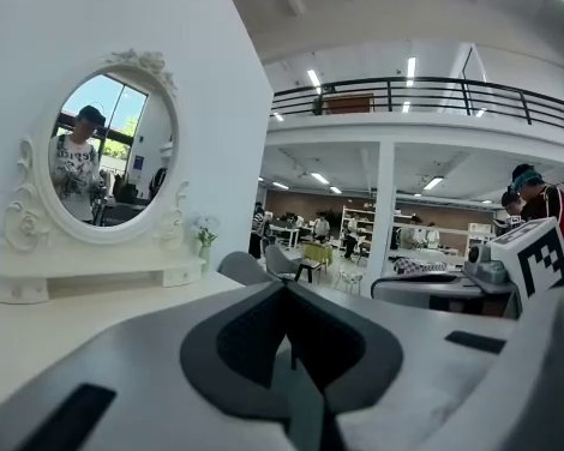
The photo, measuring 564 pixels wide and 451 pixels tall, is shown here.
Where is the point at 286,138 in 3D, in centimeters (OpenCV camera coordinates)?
(7.6, -163.7, 315.8)

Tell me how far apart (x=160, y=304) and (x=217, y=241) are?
20.81 inches

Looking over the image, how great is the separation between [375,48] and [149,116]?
5123 mm

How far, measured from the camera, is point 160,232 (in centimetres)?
65.9

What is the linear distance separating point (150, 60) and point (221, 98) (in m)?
0.42

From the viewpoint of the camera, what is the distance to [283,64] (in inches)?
150.39

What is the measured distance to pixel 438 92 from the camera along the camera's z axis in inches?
88.00

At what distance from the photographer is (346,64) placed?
11.329 ft

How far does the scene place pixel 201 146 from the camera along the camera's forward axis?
0.76m

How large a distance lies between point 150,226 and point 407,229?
12.311 ft

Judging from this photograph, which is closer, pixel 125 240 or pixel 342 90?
pixel 125 240

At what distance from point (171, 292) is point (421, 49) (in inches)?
227.18

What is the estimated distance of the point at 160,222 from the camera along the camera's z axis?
65.5 centimetres

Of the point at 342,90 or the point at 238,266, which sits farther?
the point at 342,90

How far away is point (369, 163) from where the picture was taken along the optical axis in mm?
3531

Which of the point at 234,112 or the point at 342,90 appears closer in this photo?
the point at 234,112

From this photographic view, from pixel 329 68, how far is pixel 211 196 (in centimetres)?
524.8

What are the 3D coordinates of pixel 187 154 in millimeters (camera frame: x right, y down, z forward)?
(-403, -291, 678)

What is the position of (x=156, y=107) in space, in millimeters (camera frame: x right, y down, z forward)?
(-498, -441, 531)

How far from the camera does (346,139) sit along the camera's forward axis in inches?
104.84

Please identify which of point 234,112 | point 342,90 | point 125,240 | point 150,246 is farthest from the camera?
point 342,90

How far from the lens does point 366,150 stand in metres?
2.88

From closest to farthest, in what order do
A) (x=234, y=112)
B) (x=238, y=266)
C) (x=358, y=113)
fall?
(x=234, y=112) < (x=238, y=266) < (x=358, y=113)
